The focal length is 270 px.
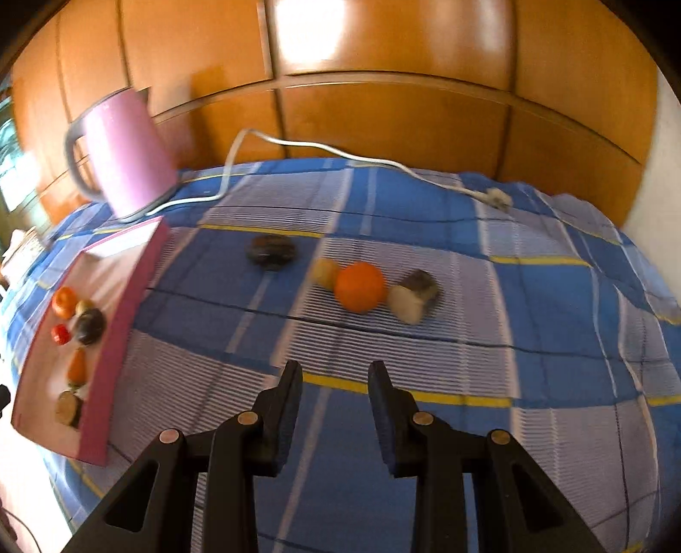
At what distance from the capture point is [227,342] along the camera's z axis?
0.187 m

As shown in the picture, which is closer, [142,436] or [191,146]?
[142,436]

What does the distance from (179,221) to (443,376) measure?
368 mm

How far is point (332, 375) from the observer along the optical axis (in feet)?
0.551

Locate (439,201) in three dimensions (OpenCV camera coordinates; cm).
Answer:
(11.7, -9.0, 28.8)

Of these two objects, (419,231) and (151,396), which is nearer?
(151,396)

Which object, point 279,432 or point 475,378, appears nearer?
point 279,432

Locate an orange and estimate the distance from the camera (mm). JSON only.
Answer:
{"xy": [360, 287], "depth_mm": 188}

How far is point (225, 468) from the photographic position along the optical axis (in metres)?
0.049

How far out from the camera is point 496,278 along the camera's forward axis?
22.7 cm

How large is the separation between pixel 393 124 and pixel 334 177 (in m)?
0.146

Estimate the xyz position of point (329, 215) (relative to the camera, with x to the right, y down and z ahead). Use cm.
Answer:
(-1.2, -7.2, 30.4)

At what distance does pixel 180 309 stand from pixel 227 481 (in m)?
0.206

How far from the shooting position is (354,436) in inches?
5.37

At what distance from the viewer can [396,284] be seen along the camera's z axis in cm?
18.6

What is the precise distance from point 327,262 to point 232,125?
39.8 centimetres

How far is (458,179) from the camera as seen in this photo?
14.88 inches

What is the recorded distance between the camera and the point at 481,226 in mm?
259
